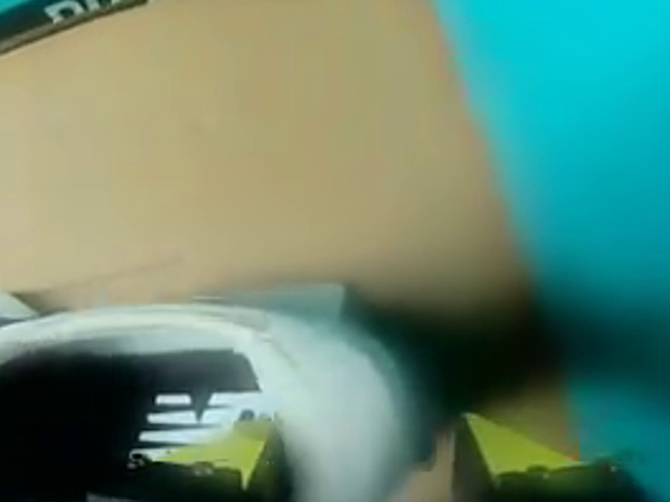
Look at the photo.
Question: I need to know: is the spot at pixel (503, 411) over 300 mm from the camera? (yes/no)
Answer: no

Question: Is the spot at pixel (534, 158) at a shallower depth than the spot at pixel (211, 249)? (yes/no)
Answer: yes

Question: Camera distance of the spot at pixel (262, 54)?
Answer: approx. 234 mm

